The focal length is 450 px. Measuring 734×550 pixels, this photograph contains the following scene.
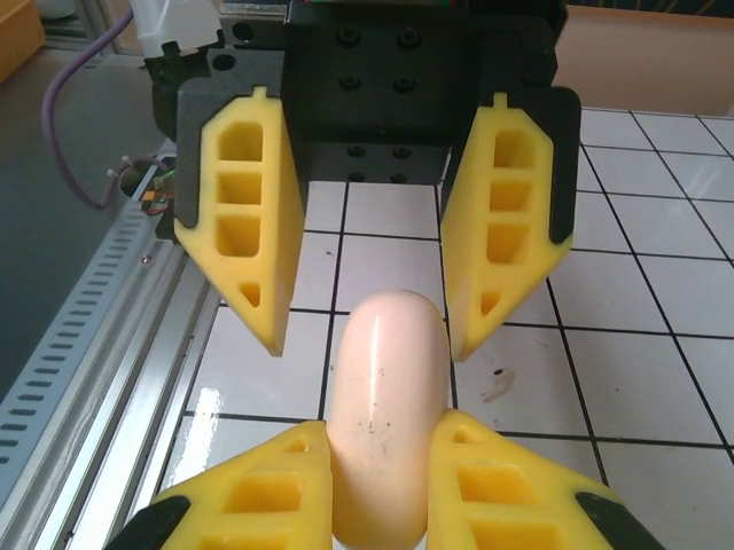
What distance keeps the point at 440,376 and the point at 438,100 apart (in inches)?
3.61

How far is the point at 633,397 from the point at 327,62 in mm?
350

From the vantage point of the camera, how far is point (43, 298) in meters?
0.386

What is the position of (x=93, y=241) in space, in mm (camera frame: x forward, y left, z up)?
(433, 263, 37)

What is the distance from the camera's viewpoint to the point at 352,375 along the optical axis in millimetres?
84

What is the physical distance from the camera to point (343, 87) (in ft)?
0.453

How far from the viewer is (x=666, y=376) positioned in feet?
1.205

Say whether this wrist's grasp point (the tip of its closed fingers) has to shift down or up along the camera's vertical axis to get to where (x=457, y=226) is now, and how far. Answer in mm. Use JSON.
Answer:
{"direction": "up", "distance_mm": 49}

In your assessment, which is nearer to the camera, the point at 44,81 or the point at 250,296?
the point at 250,296

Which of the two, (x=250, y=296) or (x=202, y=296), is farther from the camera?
(x=202, y=296)

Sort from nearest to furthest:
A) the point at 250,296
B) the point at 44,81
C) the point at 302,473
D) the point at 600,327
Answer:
the point at 302,473
the point at 250,296
the point at 600,327
the point at 44,81

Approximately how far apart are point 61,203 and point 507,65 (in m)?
0.498

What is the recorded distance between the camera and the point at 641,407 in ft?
1.140

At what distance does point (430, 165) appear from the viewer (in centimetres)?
16.4

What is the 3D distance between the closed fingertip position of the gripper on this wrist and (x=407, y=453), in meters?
0.017

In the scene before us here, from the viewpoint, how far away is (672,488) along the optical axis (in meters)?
0.308

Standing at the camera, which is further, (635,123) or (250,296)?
(635,123)

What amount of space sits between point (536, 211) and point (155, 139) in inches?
21.95

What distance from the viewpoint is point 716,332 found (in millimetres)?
399

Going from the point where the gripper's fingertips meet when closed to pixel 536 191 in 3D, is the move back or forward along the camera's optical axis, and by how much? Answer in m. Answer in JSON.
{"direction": "forward", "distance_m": 0.018}

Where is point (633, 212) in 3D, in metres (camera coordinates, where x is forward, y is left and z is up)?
(0.506, -0.301, 0.076)

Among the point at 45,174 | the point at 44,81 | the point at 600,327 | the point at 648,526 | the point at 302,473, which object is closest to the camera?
the point at 302,473

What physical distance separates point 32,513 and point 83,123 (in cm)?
47.3

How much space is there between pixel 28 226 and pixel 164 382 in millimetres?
244

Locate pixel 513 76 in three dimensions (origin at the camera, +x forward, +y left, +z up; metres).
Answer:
(0.115, -0.038, 0.052)

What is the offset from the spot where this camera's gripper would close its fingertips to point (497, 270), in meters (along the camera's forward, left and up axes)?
(0.017, -0.029, 0.037)

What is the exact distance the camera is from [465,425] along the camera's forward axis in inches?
3.23
